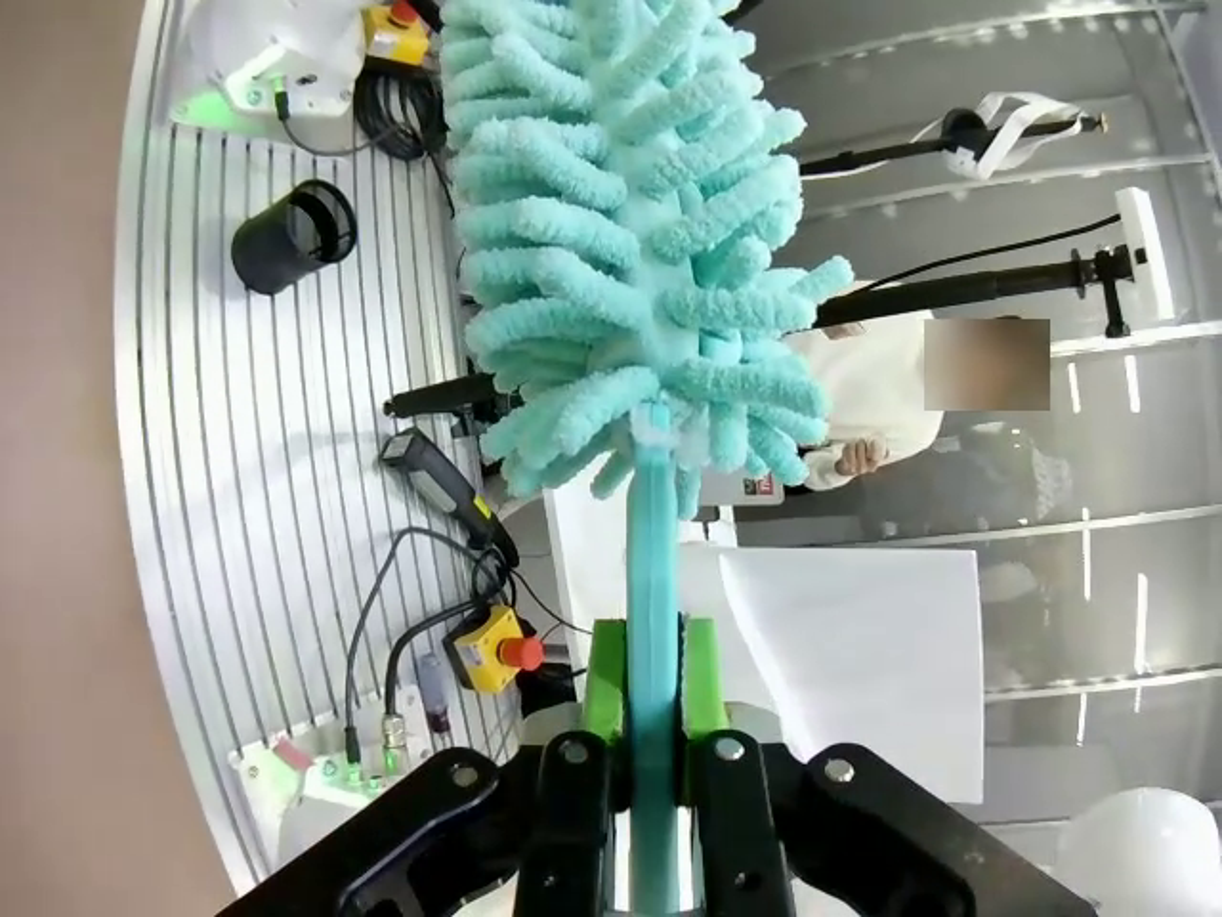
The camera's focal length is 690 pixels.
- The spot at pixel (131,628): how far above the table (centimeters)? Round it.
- ~15 cm
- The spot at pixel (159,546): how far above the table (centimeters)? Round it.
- ~0 cm
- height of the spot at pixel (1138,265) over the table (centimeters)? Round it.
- ~69 cm
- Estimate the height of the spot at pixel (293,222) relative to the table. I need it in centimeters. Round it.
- ~7 cm
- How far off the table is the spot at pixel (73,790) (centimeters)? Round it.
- ~15 cm
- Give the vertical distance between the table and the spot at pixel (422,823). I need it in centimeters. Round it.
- ~51 cm
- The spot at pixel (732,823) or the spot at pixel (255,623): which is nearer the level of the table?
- The spot at pixel (255,623)
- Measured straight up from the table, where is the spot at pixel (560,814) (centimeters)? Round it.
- ~52 cm
